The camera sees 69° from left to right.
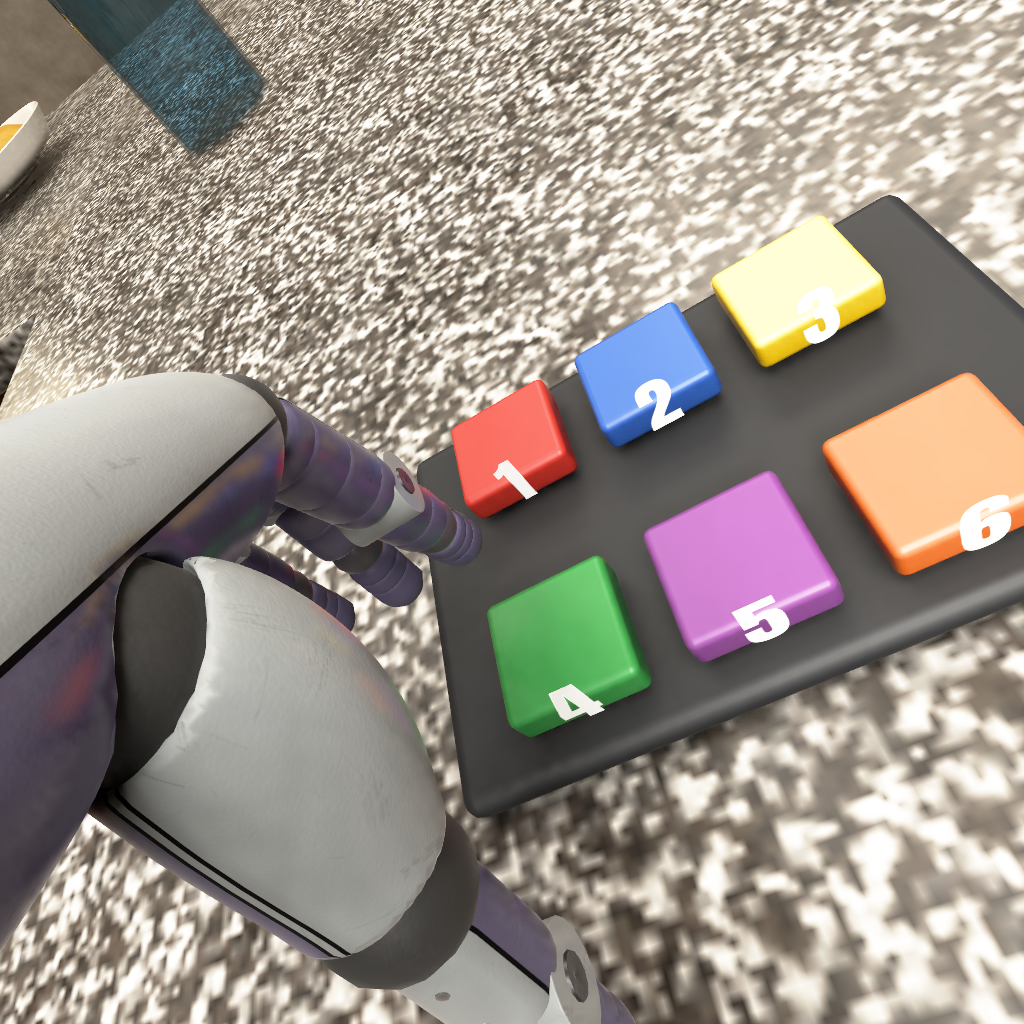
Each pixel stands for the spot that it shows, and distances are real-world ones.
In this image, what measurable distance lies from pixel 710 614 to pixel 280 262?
46.9 cm

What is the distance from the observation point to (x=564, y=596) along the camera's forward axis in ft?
0.767

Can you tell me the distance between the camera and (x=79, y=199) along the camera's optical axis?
3.469ft

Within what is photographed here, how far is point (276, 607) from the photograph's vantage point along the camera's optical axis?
84 mm

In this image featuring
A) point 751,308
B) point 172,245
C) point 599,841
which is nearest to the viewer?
point 599,841

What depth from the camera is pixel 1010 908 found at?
166mm

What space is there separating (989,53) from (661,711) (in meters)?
0.298

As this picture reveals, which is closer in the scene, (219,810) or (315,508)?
(219,810)

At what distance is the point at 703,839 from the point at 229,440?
0.169 m

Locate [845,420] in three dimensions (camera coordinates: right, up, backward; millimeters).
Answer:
(105, 29, -235)

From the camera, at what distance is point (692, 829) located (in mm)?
207

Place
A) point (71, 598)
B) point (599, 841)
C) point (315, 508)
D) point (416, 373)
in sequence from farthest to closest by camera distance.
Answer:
point (416, 373) > point (599, 841) > point (315, 508) > point (71, 598)

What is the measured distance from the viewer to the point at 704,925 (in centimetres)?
19.4

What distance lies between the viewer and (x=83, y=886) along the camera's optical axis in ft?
1.048

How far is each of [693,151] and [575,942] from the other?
35.6 cm

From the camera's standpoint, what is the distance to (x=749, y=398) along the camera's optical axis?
25.8cm

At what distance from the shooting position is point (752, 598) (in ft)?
0.663

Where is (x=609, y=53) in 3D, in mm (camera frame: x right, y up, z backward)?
(61, 285, -463)

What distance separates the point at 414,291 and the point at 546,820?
0.311 m

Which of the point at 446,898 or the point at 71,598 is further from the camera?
the point at 446,898

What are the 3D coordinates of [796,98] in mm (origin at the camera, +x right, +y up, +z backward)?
(133, 193, -348)

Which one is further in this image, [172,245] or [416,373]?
[172,245]

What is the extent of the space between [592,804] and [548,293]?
0.797 ft
